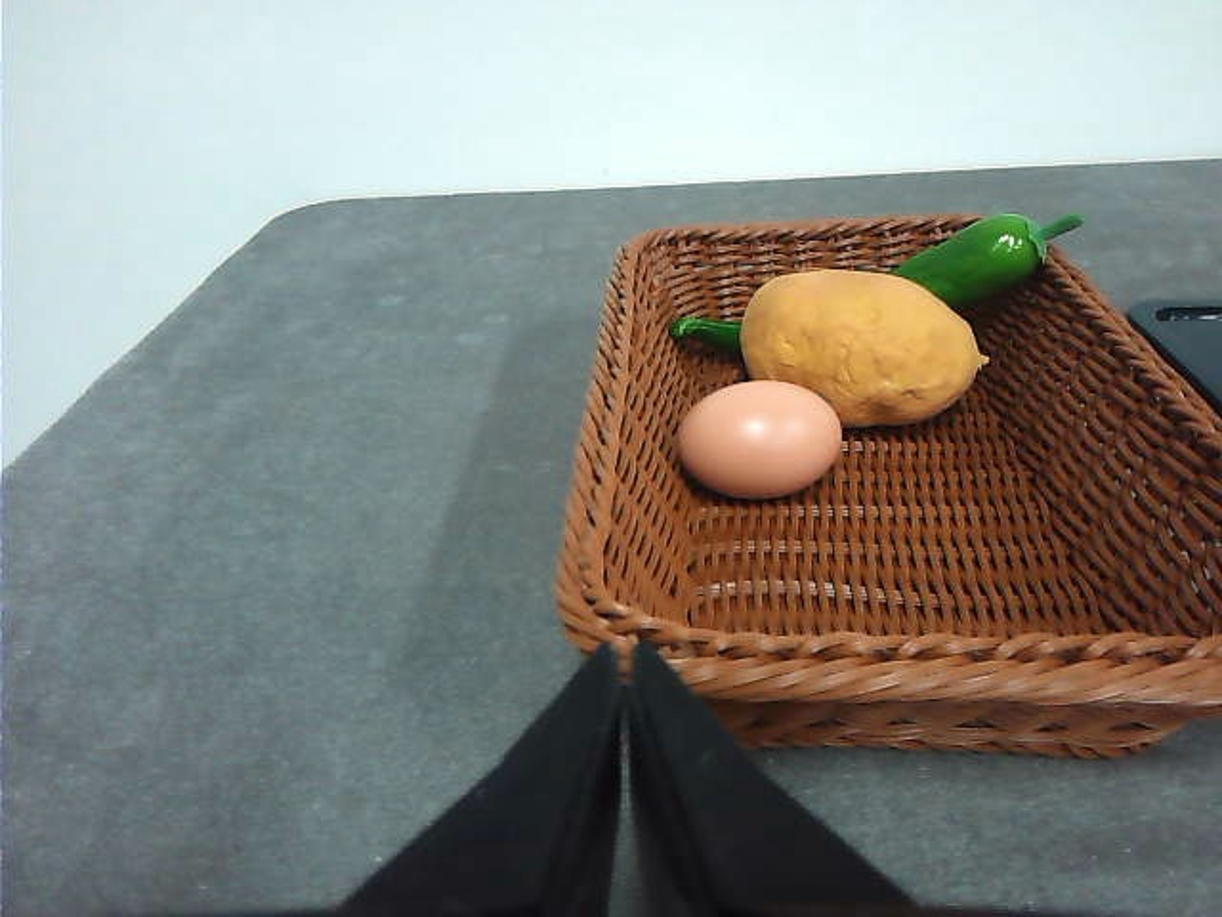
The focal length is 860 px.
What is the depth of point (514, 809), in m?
0.08
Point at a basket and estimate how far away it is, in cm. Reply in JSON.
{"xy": [995, 581], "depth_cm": 28.7}
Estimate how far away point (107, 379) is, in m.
0.46
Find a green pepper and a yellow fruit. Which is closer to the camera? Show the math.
Green pepper: at (999, 249), depth ≈ 36.7 cm
Yellow fruit: at (871, 342), depth ≈ 32.6 cm
Comparison: 32.6 < 36.7
Closer to the camera: yellow fruit
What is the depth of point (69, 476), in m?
0.38
